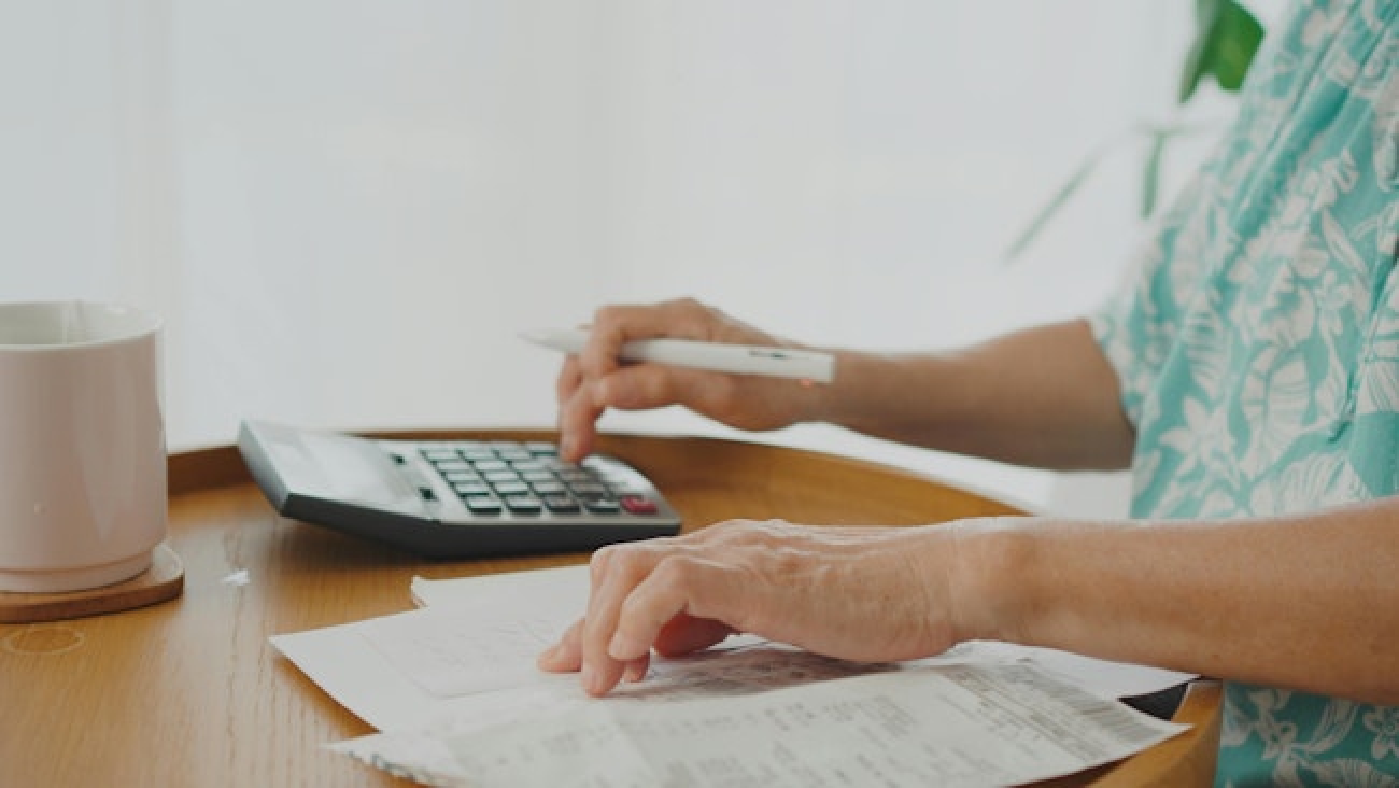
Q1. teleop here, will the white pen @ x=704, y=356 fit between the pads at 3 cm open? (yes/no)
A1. Yes

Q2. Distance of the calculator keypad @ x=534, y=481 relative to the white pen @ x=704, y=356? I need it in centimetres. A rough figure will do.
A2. 10 cm

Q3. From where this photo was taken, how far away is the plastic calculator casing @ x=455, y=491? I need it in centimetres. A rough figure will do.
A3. 106 cm

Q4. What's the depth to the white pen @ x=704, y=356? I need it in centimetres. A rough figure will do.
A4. 114 cm

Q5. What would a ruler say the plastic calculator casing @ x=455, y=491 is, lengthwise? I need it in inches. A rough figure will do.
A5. 7 in

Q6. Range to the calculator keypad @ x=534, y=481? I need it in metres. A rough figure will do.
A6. 1.08 m

